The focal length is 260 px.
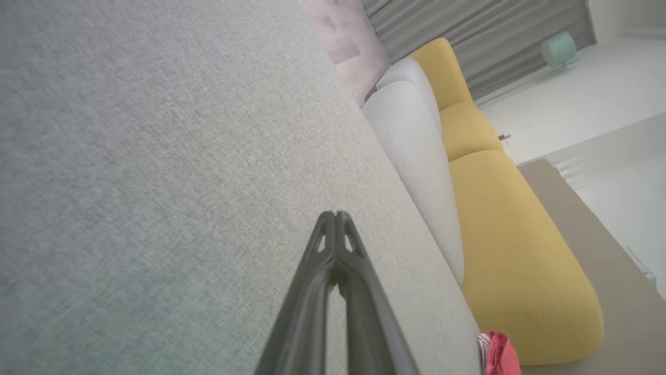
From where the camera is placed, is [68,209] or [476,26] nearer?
[68,209]

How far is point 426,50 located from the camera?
2455 millimetres

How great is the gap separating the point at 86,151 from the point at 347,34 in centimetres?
227.2

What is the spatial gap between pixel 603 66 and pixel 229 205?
11.329 ft

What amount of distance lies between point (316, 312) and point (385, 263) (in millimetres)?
217

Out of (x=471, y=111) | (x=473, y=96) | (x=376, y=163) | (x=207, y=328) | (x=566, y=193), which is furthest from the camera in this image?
(x=473, y=96)

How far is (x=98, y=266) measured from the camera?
0.322 ft

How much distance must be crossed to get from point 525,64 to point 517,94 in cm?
59.3

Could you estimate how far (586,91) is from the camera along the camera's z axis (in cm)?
199.5

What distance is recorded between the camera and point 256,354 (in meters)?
0.133

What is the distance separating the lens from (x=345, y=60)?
1.702m

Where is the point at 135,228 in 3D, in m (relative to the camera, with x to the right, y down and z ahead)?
(-0.088, 0.014, 0.111)

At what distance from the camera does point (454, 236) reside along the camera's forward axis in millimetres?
818

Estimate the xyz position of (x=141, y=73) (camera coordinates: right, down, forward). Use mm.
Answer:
(-102, -66, 131)

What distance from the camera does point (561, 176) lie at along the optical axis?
144.7cm

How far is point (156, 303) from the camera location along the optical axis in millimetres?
110

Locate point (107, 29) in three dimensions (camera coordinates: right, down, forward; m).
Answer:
(-0.116, -0.087, 0.124)

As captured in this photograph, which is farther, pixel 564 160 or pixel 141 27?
pixel 564 160

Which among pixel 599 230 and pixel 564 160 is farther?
pixel 564 160

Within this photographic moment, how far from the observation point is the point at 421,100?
52.71 inches

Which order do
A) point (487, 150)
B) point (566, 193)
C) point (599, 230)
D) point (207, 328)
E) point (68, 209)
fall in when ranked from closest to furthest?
1. point (68, 209)
2. point (207, 328)
3. point (599, 230)
4. point (566, 193)
5. point (487, 150)

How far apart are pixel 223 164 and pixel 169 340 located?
0.095 meters
